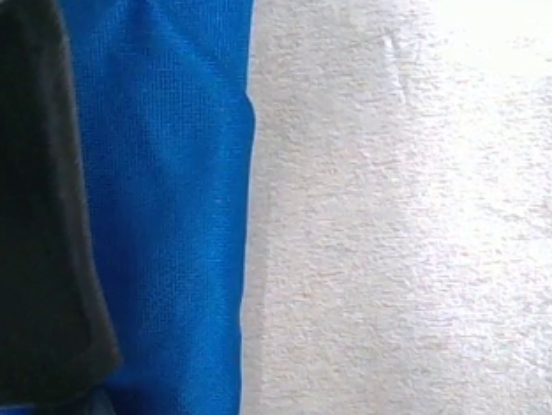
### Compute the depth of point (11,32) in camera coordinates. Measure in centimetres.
6.2 centimetres

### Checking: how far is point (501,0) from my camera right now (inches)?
5.7 inches

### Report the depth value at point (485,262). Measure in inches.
5.9 inches

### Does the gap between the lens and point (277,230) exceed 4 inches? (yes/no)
yes

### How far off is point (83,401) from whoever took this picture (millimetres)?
135 millimetres

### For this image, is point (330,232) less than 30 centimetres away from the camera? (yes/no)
yes

